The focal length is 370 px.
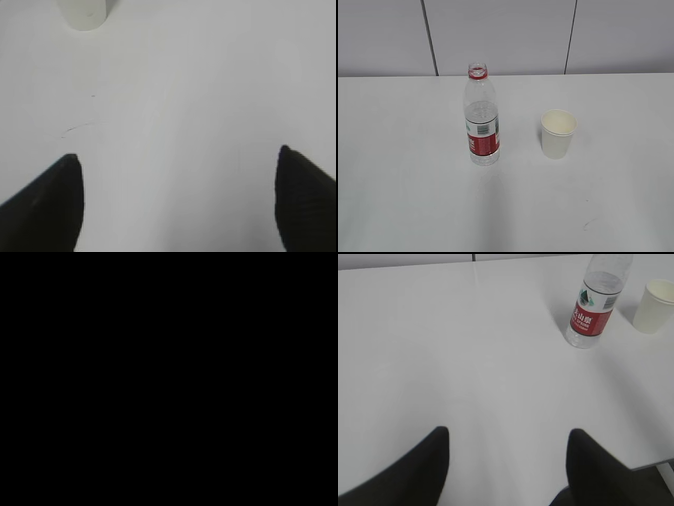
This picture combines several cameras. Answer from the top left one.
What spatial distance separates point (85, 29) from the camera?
457mm

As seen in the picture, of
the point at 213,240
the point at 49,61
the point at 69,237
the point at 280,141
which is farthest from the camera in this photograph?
the point at 49,61

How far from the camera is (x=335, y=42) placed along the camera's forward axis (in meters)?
0.436

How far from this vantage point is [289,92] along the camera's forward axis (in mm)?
403

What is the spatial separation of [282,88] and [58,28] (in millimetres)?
282

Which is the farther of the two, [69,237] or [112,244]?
[112,244]

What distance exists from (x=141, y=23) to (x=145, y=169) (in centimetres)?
19.8

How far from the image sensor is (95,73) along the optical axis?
0.425m

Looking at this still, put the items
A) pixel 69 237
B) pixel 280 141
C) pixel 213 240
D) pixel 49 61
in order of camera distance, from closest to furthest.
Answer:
pixel 69 237, pixel 213 240, pixel 280 141, pixel 49 61

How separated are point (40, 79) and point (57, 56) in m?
0.036

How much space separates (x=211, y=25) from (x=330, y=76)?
156 millimetres

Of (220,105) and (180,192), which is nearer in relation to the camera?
(180,192)

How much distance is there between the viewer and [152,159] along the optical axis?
370 millimetres

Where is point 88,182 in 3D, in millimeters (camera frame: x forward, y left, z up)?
(361, 76, -54)

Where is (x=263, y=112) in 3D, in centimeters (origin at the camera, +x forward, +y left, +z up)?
(39.1, -10.3, 1.4)

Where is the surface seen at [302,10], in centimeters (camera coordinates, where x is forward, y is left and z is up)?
(46.6, -17.5, 15.1)

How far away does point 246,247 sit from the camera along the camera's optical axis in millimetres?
326

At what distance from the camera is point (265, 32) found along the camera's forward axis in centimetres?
44.8

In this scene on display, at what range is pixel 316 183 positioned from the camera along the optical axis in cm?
9.6

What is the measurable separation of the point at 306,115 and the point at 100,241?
24.1cm

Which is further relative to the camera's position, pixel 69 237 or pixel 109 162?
pixel 109 162

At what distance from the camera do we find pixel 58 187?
0.327 feet
